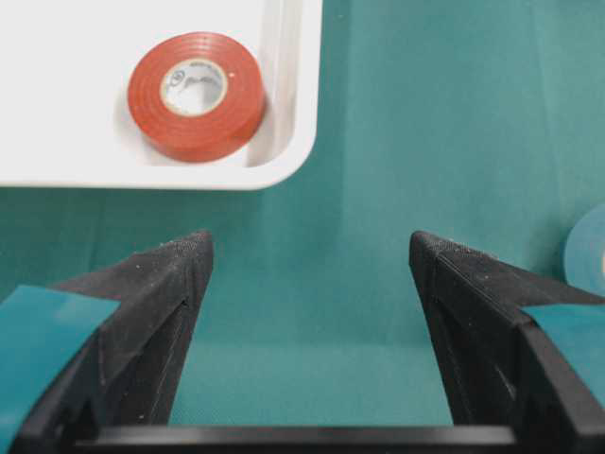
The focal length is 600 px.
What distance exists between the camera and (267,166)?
0.902 feet

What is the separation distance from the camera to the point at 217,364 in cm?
28.2

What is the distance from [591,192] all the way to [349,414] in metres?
0.16

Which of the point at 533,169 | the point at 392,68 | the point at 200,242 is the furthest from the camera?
the point at 392,68

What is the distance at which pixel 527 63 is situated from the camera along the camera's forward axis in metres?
0.33

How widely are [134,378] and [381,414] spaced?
167mm

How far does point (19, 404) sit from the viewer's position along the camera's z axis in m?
0.08

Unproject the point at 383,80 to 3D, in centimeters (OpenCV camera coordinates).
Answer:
(5.0, -7.9, 33.6)

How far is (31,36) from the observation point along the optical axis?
36.3 centimetres

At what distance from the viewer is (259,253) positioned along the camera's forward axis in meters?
0.30

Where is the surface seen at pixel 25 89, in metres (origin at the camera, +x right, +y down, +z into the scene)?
(-0.156, -0.078, 0.349)

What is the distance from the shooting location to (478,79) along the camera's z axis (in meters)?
0.33

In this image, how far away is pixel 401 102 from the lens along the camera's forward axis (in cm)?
32.9

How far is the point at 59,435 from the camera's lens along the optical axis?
82 millimetres

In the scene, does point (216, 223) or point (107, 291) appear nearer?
point (107, 291)

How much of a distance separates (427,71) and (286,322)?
0.16 m

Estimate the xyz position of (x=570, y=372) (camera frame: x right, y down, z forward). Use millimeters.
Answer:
(40, 22, 87)

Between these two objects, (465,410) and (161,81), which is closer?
(465,410)

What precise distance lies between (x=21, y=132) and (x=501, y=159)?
0.863ft

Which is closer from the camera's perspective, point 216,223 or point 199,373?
point 199,373

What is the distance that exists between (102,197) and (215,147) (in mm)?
68

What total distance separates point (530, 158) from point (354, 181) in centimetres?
9.1

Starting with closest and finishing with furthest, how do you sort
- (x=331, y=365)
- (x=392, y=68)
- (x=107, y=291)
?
1. (x=107, y=291)
2. (x=331, y=365)
3. (x=392, y=68)
